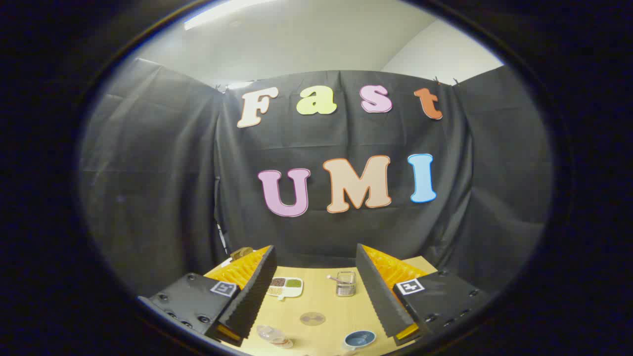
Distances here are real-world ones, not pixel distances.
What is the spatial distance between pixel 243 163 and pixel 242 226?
15.54 inches

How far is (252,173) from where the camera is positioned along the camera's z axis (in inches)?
31.10

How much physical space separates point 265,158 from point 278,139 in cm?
13.3

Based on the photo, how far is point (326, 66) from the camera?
1161 mm

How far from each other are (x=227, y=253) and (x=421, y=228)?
1.131m

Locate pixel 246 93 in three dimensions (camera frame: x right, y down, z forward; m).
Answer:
(-0.475, -0.670, 0.807)

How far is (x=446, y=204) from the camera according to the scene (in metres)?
0.690

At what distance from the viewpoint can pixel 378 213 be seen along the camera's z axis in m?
0.729

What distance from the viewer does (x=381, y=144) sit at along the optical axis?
28.85 inches

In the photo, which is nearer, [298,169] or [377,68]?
[298,169]

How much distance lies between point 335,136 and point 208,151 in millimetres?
737

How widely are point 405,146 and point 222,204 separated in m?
1.063

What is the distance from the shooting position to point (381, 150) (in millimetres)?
733

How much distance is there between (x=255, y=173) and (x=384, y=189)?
0.643 m

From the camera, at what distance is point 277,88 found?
79.0 centimetres

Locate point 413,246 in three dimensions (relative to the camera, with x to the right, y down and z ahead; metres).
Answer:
(0.493, 0.379, 0.700)

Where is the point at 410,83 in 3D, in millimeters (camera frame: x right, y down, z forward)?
(584, -751, 721)

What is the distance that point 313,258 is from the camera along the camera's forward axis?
0.763m

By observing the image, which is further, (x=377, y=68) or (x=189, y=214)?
(x=377, y=68)

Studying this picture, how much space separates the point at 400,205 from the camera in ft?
2.357

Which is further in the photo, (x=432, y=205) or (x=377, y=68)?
(x=377, y=68)
